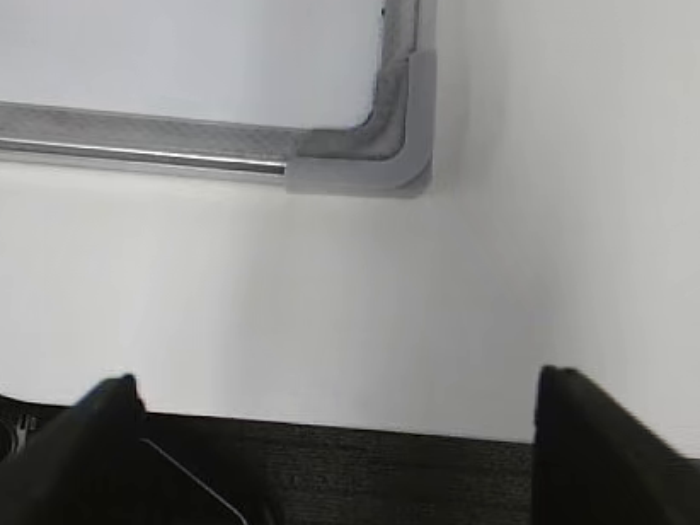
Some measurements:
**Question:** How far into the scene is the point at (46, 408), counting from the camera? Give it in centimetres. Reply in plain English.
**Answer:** About 27.4 cm from the camera.

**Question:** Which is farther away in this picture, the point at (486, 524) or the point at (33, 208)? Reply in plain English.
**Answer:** The point at (486, 524) is the farther one.

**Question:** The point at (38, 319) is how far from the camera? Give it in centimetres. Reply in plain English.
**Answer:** That's 27.0 cm.

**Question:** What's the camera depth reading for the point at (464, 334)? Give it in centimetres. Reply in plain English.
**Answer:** The camera is 27.4 cm from the point at (464, 334).

